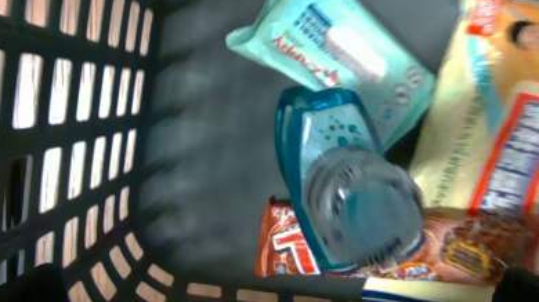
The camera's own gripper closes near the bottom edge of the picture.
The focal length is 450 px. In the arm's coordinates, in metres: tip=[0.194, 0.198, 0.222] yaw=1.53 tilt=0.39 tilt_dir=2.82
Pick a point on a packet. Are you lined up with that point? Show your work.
Packet: at (315, 36)
Spot straight below the gripper: (238, 159)
Error right in the picture ≈ 0.043 m
Error up in the picture ≈ 0.077 m
Picture right, in the arm's axes = (cos(yaw), sin(yaw)) = (cos(1.53), sin(1.53)) = (0.041, 0.999)
Picture up, in the arm's axes = (-sin(yaw), cos(yaw)) = (-0.999, 0.041)
Move = error right × picture right + error up × picture up = 0.043 × (0.041, 0.999) + 0.077 × (-0.999, 0.041) = (-0.075, 0.046) m
Target = tip + move = (0.194, 0.198) + (-0.075, 0.046) = (0.119, 0.244) m
Length of the move = √((-0.075)² + 0.046²) = 0.088 m
Lined up (within 0.02 m)? 0.088 ≥ 0.02, so no
